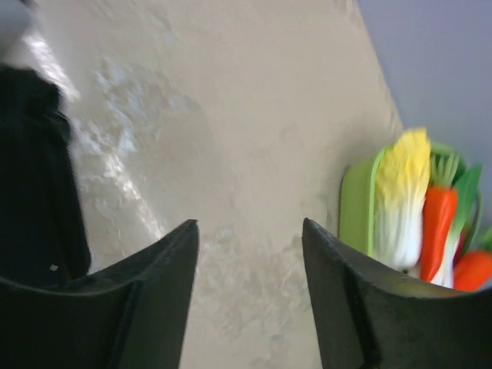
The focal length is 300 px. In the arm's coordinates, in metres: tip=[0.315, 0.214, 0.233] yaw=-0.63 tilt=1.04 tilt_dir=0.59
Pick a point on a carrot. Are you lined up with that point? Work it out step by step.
Carrot: at (438, 223)
Going straight down, the gripper lands at: (151, 215)
Offset right in the picture ≈ 0.370 m
Offset up in the picture ≈ -0.011 m
Picture right, in the arm's axes = (cos(yaw), sin(yaw)) = (cos(-0.63), sin(-0.63)) = (0.808, -0.589)
Picture up, in the arm's axes = (-sin(yaw), cos(yaw)) = (0.589, 0.808)
Move = offset right × picture right + offset up × picture up = 0.370 × (0.808, -0.589) + (-0.011) × (0.589, 0.808) = (0.292, -0.227) m
Target = tip + move = (0.315, 0.214) + (0.292, -0.227) = (0.607, -0.013) m
Length of the move = √(0.292² + (-0.227)²) = 0.370 m
Lined up (within 0.02 m)? 0.370 ≥ 0.02, so no
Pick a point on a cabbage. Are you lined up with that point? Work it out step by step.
Cabbage: at (400, 200)
Going straight down, the gripper lands at: (151, 215)
Offset right in the picture ≈ 0.327 m
Offset up in the picture ≈ 0.022 m
Picture right, in the arm's axes = (cos(yaw), sin(yaw)) = (cos(-0.63), sin(-0.63)) = (0.808, -0.589)
Picture up, in the arm's axes = (-sin(yaw), cos(yaw)) = (0.589, 0.808)
Move = offset right × picture right + offset up × picture up = 0.327 × (0.808, -0.589) + 0.022 × (0.589, 0.808) = (0.277, -0.175) m
Target = tip + move = (0.315, 0.214) + (0.277, -0.175) = (0.592, 0.039) m
Length of the move = √(0.277² + (-0.175)²) = 0.328 m
Lined up (within 0.02 m)? 0.328 ≥ 0.02, so no
